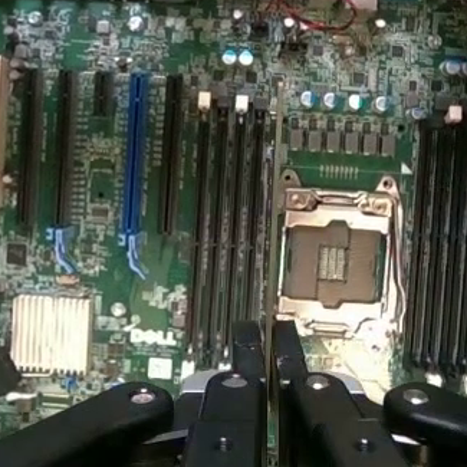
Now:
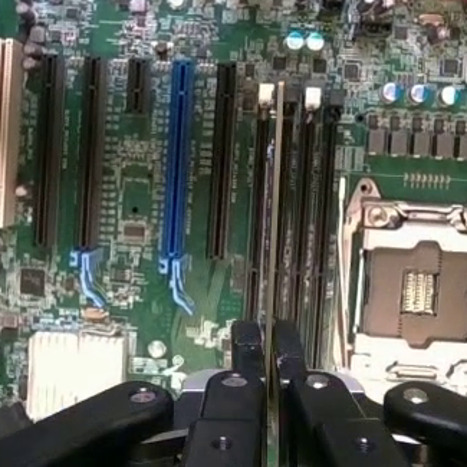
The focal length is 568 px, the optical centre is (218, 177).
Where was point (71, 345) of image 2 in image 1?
[47, 306]
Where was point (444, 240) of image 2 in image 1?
[352, 220]
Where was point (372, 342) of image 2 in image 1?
[294, 304]
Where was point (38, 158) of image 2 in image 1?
[21, 153]
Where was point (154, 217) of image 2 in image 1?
[116, 201]
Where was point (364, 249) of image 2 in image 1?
[286, 227]
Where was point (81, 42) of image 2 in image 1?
[56, 57]
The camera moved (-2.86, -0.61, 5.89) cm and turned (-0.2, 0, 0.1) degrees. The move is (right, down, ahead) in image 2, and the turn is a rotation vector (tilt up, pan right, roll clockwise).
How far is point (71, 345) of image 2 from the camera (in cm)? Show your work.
Match in image 1: (47, 306)
Lens distortion: small
With the camera's turn undone = (47, 306) rotated by (0.2, 0, -0.1) degrees = (47, 304)
Parallax in y = 304 - 345 = -41 px
Pixels from centre = 304 - 177 = 127 px
Depth = (focal length · move down - pixels from centre · move ahead) / parallax = (568 · (-0.61) - 127 · 5.89) / (-41) = (-346.48 - 748.03) / (-41) = -1094.51 / (-41) = 26.7 cm
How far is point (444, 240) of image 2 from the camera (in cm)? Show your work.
Match in image 1: (352, 220)
Lens distortion: small
With the camera's turn undone = (352, 220) rotated by (0.2, 0, -0.1) degrees = (352, 218)
Parallax in x = 352 - 444 = -92 px
Pixels from centre = 352 - 218 = 134 px
Depth = (focal length · move right - pixels from centre · move ahead) / parallax = (568 · (-2.86) - 134 · 5.89) / (-92) = (-1624.48 - 789.26) / (-92) = -2413.74 / (-92) = 26.2 cm
